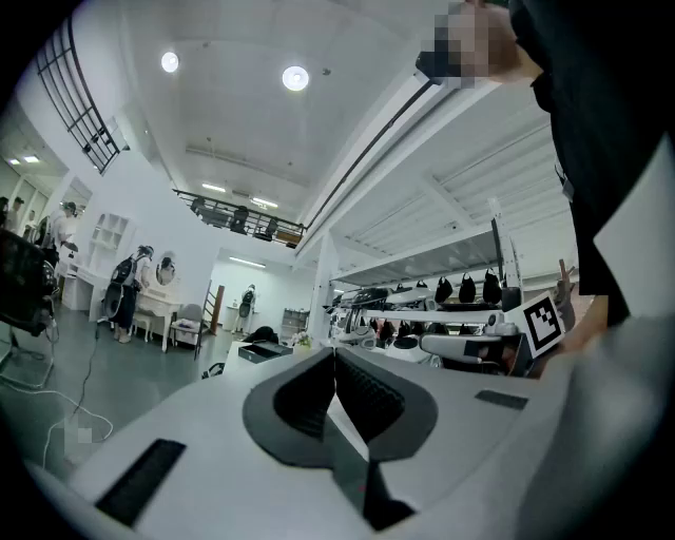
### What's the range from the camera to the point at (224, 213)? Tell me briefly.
It's roughly 4.13 metres from the lens.

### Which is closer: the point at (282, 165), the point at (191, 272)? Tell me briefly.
It looks like the point at (191, 272) is nearer.

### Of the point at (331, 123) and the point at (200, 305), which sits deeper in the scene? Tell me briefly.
I think the point at (331, 123).

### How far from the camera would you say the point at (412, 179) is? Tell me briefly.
Somewhere near 1.34 metres.

